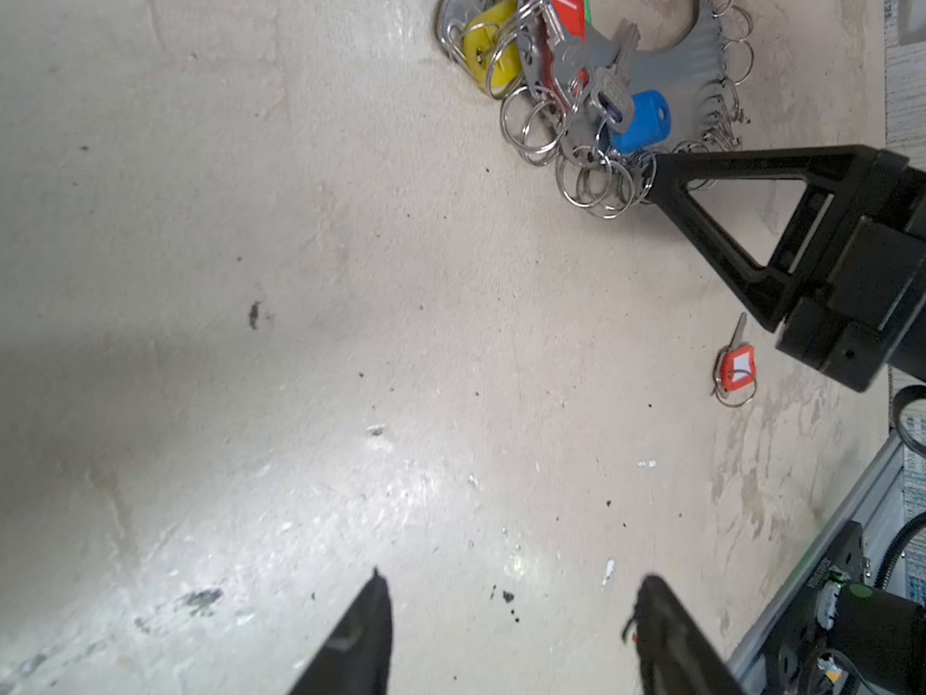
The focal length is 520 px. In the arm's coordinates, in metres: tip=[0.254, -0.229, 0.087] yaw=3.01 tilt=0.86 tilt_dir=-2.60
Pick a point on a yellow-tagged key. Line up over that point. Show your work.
Yellow-tagged key: pixel (483, 28)
Spot straight below the gripper: (331, 497)
Offset right in the picture ≈ 0.047 m
Offset up in the picture ≈ 0.138 m
Picture right, in the arm's axes = (cos(yaw), sin(yaw)) = (cos(3.01), sin(3.01)) = (-0.991, 0.131)
Picture up, in the arm's axes = (-sin(yaw), cos(yaw)) = (-0.131, -0.991)
Move = offset right · picture right + offset up · picture up = 0.047 · (-0.991, 0.131) + 0.138 · (-0.131, -0.991) = (-0.065, -0.131) m
New position = tip + move = (0.254, -0.229) + (-0.065, -0.131) = (0.189, -0.360) m
Length of the move = √((-0.065)² + (-0.131)²) = 0.146 m
Lined up already (within 0.02 m)? 0.146 ≥ 0.02, so no
